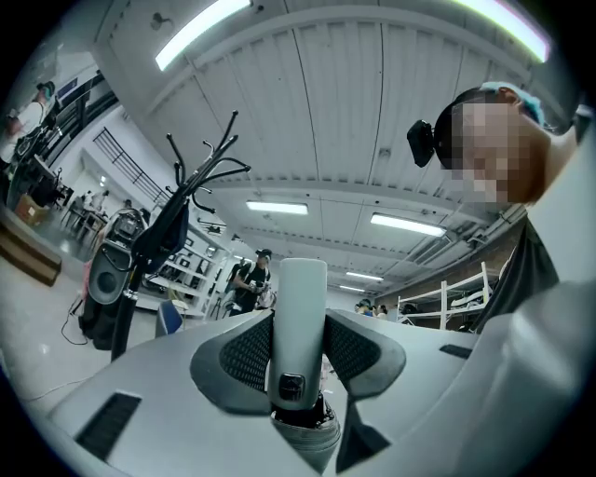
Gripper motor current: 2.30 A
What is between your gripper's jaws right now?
An upright, pale grey object with a rounded top is between my jaws.
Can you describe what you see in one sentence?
A fisheye view of a large indoor workspace with strip lights on the ceiling, a dark coat stand and a speaker on the left, people in the background, and someone wearing a head-mounted device close by on the right.
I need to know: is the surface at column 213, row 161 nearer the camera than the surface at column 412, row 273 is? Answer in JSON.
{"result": true}
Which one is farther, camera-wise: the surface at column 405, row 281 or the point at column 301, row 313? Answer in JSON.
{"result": "surface at column 405, row 281"}
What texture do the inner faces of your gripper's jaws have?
A dark, grid-like texture
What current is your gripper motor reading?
My gripper motor current reads 2.30 A.
